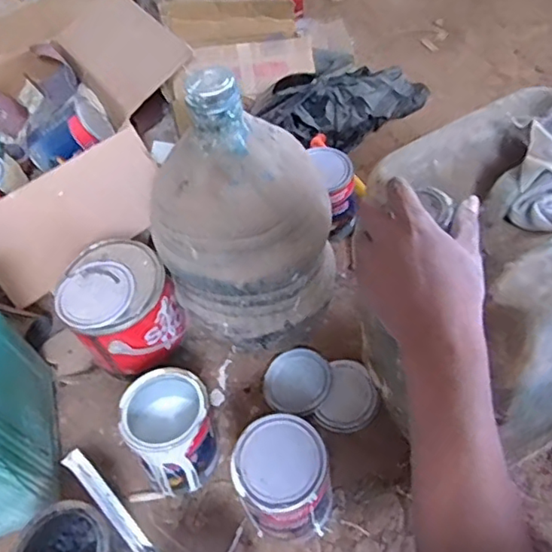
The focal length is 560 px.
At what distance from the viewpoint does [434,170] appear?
1.659 ft

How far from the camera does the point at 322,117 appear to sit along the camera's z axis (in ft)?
3.428

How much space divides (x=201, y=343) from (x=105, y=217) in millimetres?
267

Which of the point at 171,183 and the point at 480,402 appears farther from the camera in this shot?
the point at 171,183

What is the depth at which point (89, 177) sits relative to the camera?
3.071ft

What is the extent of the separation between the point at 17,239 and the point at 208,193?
1.397 feet

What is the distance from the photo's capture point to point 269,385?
2.799 feet

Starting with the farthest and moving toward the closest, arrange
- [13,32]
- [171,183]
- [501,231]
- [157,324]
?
[13,32]
[157,324]
[171,183]
[501,231]

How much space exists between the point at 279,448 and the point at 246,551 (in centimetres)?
16.3

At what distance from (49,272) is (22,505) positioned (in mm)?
346

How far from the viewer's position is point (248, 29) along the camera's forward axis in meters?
1.122

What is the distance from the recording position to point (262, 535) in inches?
29.09

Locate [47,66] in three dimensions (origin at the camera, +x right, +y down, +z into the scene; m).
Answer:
(-0.459, -0.420, 1.101)

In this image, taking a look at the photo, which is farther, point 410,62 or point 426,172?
point 410,62

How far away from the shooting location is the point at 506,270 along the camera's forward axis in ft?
1.393

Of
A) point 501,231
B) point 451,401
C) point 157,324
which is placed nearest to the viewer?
point 451,401

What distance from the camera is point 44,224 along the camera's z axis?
2.987 feet

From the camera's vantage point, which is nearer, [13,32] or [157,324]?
[157,324]

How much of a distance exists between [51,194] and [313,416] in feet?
1.766

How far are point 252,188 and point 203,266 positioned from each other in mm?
117

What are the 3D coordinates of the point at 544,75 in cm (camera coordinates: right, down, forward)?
(62.1, -46.3, 123.9)

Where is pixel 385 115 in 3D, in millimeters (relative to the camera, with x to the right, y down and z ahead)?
(208, -304, 1031)

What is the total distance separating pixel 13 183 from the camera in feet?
3.242
